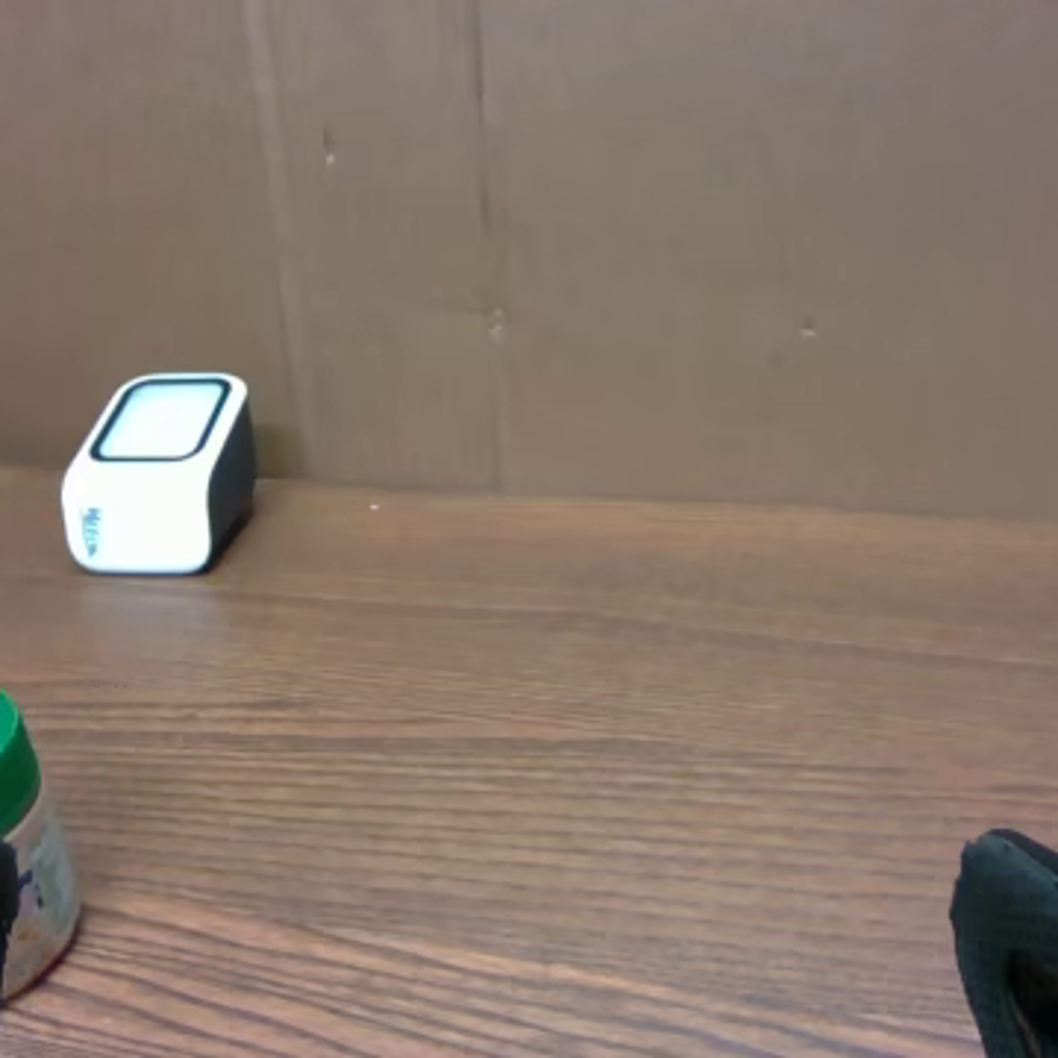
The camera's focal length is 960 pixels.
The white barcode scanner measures 11.0 centimetres across.
